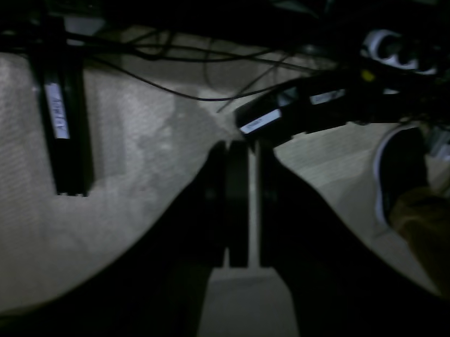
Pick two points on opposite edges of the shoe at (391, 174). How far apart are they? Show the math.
True size: about 12.1 cm
Opposite edges: (372, 176), (426, 173)
Size in the image = sqrt((426 - 372)^2 + (176 - 173)^2) = 54 px
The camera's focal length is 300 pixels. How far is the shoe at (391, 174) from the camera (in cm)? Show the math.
Depth = focal length * true size / size in the image = 300 * 12.1 / 54 = 67.2 cm
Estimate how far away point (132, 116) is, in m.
0.55
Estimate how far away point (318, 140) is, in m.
0.62
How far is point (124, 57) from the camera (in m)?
0.50
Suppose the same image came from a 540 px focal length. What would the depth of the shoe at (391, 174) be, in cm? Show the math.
Depth = focal length * true size / size in the image = 540 * 12.1 / 54 = 121.0 cm
